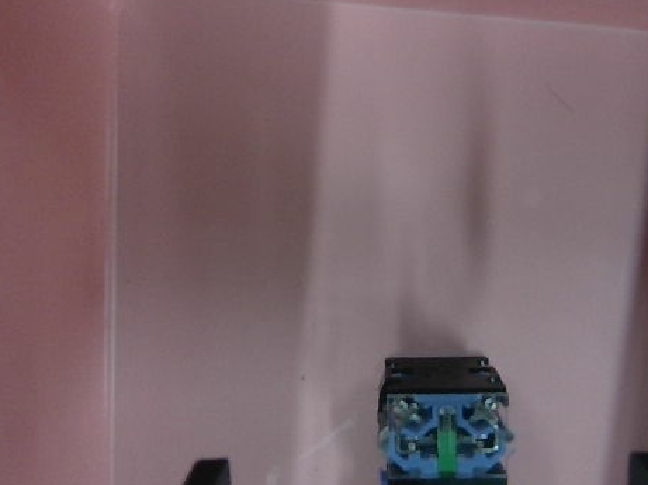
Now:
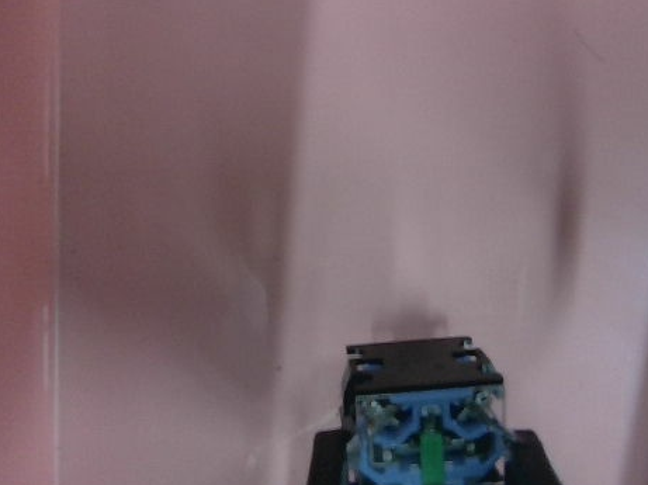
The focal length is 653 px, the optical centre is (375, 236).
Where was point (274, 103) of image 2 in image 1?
[297, 154]
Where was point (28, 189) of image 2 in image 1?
[91, 231]
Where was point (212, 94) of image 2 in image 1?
[245, 149]
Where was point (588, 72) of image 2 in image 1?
[561, 121]
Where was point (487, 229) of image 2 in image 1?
[480, 257]
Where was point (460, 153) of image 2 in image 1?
[455, 193]
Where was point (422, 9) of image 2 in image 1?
[419, 73]
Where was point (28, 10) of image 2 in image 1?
[92, 83]
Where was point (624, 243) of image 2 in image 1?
[599, 266]
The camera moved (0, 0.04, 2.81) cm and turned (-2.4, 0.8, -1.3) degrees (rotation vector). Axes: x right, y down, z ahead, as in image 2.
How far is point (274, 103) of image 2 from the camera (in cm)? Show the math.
In image 1: (297, 154)
Lens distortion: small
Without the rotation = (297, 154) rotated by (2.4, -0.8, 1.3) degrees = (289, 124)
Disparity in y = 124 - 103 = 21 px
Pixels from centre = 124 - 236 = -112 px
Depth = (focal length · move down - pixels from centre · move ahead) / disparity = (653 · 0.04 - (-112) · 2.81) / 21 = (26.12 - (-314.72)) / 21 = 340.84 / 21 = 16.2 cm
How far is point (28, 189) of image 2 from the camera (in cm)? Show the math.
In image 1: (91, 231)
Lens distortion: small
Without the rotation = (91, 231) rotated by (2.4, -0.8, 1.3) degrees = (80, 197)
Disparity in x = 80 - 28 = 52 px
Pixels from centre = 80 - 375 = -295 px
Depth = (focal length · move right - pixels from centre · move ahead) / disparity = (653 · 0 - (-295) · 2.81) / 52 = (0 - (-828.95)) / 52 = 828.95 / 52 = 15.9 cm
